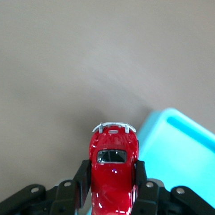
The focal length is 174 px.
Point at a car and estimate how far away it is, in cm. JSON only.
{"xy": [113, 172], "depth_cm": 13.3}
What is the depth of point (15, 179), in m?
0.311
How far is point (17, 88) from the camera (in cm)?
30.1
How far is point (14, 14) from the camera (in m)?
0.294
